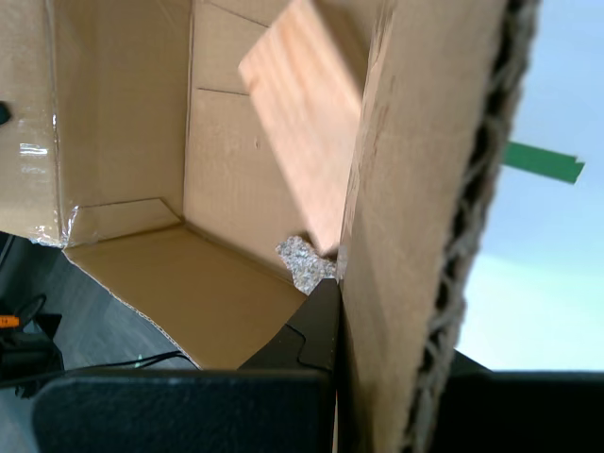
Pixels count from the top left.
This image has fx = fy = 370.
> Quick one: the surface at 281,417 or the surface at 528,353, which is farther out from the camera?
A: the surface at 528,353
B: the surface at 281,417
A: the surface at 528,353
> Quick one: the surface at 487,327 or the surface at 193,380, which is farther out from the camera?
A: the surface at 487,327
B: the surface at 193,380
A: the surface at 487,327
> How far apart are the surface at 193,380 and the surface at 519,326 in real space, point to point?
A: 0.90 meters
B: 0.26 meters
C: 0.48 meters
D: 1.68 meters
B: 0.26 meters
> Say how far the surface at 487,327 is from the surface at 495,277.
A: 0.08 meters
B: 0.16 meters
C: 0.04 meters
C: 0.04 meters
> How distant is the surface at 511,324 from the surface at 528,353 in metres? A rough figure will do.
0.02 meters
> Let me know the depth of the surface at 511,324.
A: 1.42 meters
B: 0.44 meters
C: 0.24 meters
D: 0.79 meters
C: 0.24 meters
